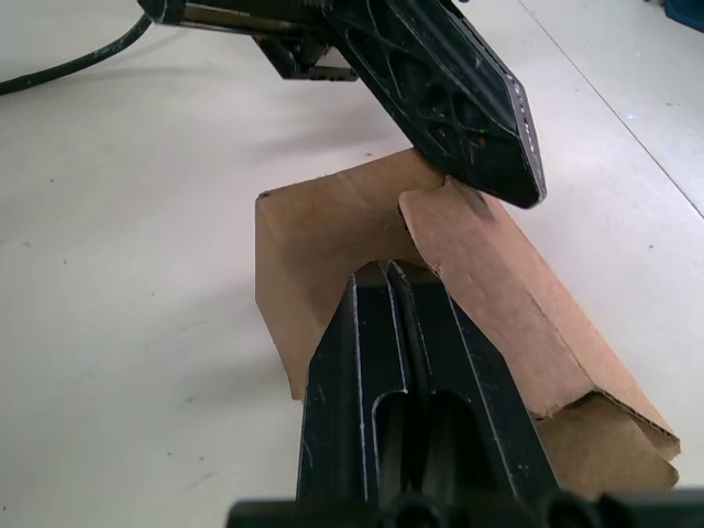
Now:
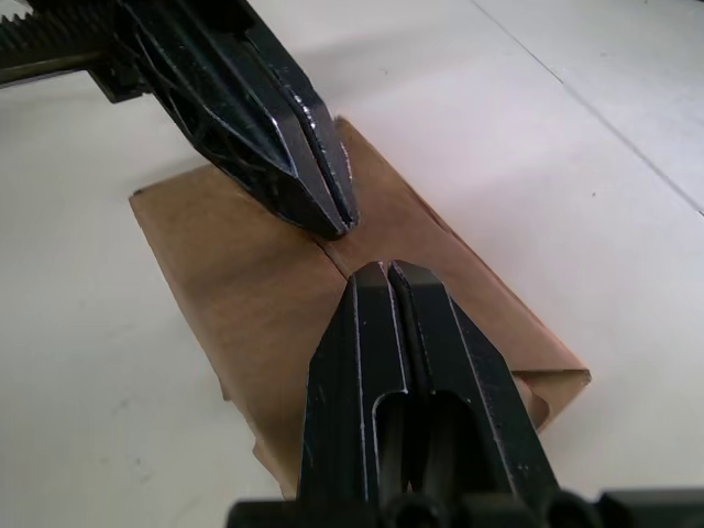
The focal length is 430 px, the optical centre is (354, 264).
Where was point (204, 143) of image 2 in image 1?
moved
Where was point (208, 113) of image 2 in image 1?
moved
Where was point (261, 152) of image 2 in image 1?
moved
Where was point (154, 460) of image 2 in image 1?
[215, 460]
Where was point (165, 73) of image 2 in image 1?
moved
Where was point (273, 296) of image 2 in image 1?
hidden
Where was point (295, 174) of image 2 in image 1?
moved
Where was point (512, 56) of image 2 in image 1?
[577, 93]
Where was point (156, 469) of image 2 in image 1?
[217, 469]
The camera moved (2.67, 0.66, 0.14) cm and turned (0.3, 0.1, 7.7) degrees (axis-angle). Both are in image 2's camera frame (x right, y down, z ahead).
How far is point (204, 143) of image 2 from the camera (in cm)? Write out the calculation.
Match in image 1: it moved, so can't triangulate
Depth by eye ≈ 10.5 cm
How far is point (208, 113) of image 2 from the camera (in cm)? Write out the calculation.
Match in image 1: it moved, so can't triangulate
Depth by eye ≈ 9.6 cm
